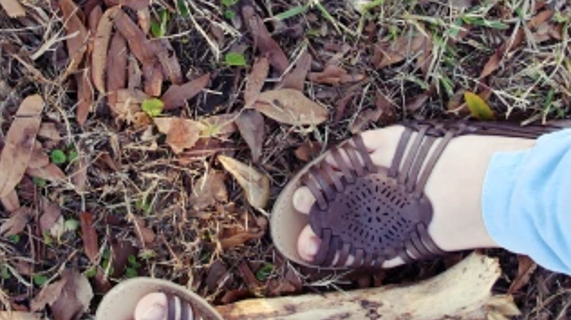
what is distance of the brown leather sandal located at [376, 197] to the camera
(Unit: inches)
About 30.1 in.

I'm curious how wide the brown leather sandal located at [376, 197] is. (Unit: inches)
About 3.7 in.

